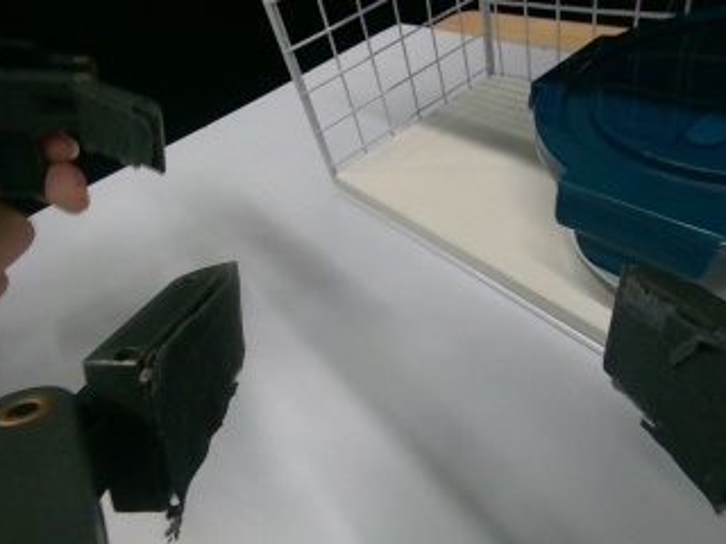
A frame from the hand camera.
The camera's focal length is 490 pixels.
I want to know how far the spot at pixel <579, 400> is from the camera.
18.8 cm

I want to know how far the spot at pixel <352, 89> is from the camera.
44.7 cm

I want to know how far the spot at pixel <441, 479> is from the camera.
18.1 cm

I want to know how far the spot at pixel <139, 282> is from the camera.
32.1 cm

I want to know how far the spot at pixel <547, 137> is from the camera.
18.6 cm

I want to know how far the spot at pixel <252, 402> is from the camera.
22.9 cm

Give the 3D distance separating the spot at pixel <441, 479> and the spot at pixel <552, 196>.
15.3 cm

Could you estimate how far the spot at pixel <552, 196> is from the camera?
25.3 cm

